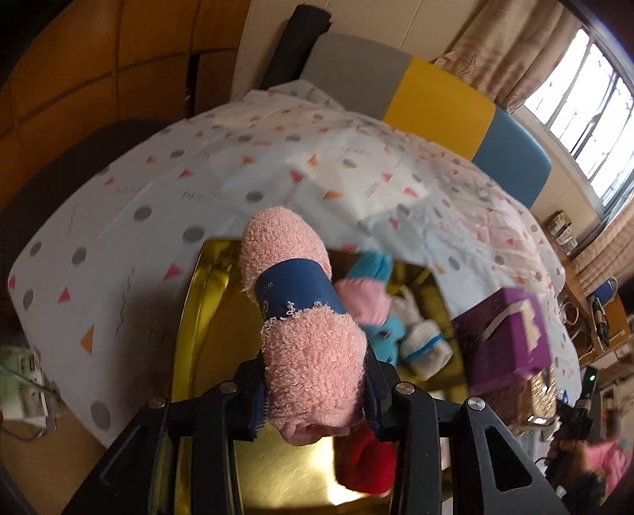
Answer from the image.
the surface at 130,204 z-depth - 29.3 cm.
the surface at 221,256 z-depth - 25.9 cm.
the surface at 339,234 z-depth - 34.6 cm.
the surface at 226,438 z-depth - 5.2 cm.
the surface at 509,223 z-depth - 53.6 cm.
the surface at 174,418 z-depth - 6.0 cm.
